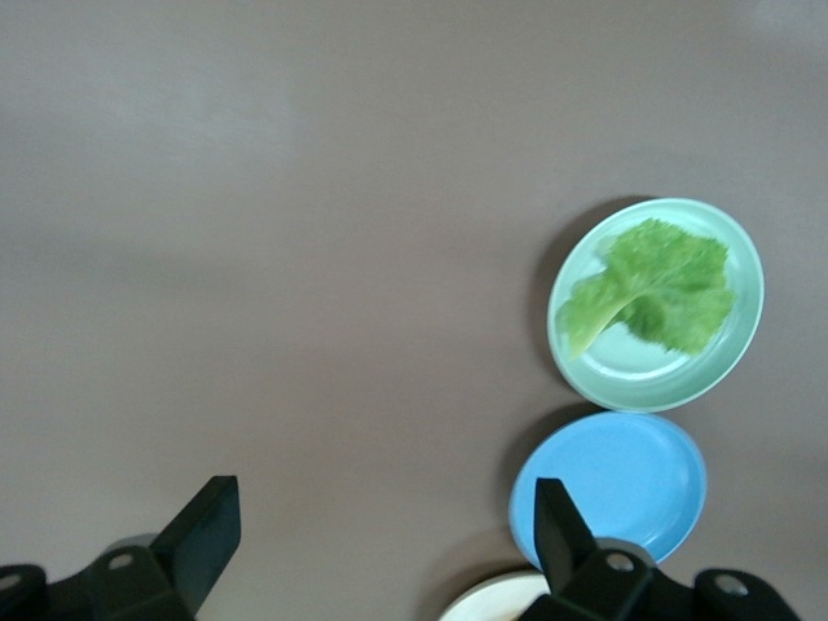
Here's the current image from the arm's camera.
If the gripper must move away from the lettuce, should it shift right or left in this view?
left
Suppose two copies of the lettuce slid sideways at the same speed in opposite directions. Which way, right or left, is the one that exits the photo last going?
left
